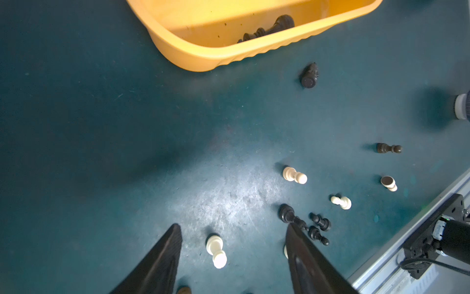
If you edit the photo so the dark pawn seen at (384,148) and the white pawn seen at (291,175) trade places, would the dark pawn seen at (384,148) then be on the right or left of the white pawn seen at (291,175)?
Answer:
left
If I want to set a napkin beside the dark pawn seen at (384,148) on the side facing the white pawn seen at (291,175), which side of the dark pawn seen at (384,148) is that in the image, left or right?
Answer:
left
